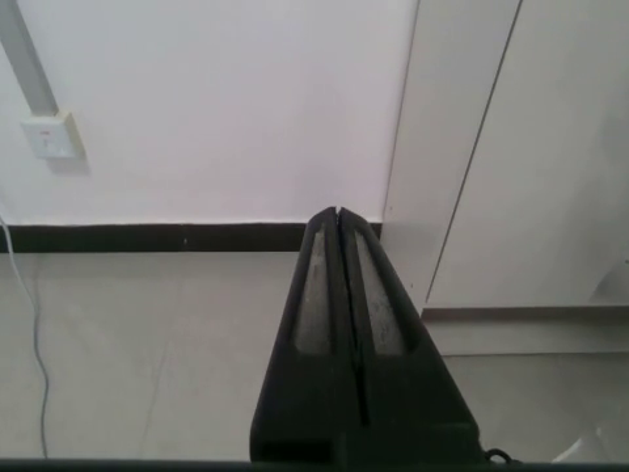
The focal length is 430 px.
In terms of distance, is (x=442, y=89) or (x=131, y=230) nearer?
(x=442, y=89)

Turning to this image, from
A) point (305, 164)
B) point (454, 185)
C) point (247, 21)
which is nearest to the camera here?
point (454, 185)

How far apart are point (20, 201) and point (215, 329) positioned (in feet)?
1.159

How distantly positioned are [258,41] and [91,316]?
0.451 metres

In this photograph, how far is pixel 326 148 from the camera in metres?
0.604

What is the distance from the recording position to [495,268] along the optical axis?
0.471 m

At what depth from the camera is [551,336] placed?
0.627m

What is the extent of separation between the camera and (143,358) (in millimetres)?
570

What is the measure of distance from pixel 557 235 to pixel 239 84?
410mm

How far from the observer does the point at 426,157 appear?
0.481 metres

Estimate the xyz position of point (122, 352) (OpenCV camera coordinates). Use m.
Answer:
(-0.269, 0.162, 0.575)

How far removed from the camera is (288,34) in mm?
506

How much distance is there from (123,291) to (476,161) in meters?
0.532

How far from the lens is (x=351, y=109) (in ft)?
1.871

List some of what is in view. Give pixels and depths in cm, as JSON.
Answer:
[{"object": "floor", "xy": [147, 354], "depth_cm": 57.4}]

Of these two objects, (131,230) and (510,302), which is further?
(131,230)

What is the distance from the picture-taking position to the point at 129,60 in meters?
0.509

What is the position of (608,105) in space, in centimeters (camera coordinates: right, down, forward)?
(24.0, -10.7, 35.0)
